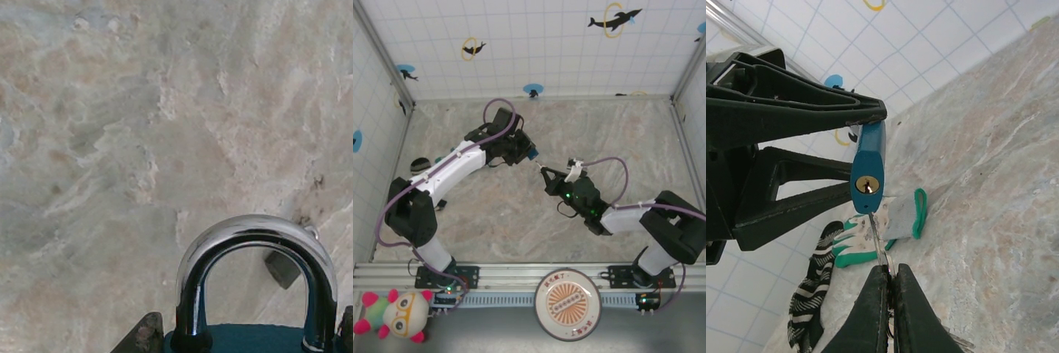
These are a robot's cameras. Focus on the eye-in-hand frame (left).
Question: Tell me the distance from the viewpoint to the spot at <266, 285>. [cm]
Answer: 32.7 centimeters

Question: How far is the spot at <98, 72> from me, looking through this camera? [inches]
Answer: 9.2 inches

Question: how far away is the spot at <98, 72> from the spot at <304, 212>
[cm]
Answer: 18.9 centimeters

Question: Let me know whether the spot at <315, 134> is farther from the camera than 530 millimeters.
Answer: no

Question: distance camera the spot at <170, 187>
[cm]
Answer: 26.8 centimeters

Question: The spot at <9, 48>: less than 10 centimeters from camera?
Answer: no

